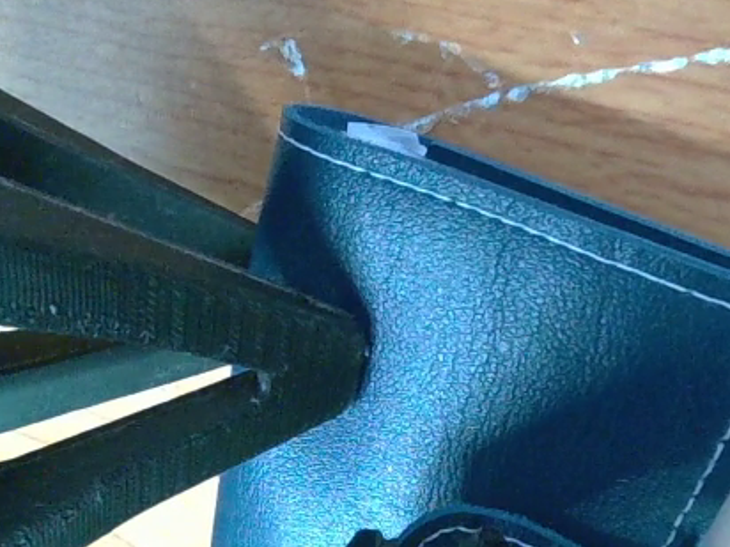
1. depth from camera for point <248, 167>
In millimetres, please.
Point <248, 167> sits about 126 millimetres away.
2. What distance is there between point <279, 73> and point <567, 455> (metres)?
Straight line: 0.08 metres.
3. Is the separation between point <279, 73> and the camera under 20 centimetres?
yes
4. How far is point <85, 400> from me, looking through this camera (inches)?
About 5 inches from the camera.
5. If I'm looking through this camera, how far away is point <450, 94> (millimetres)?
I'd say 103 millimetres.
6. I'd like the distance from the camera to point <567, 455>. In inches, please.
The camera is 3 inches from point <567, 455>.
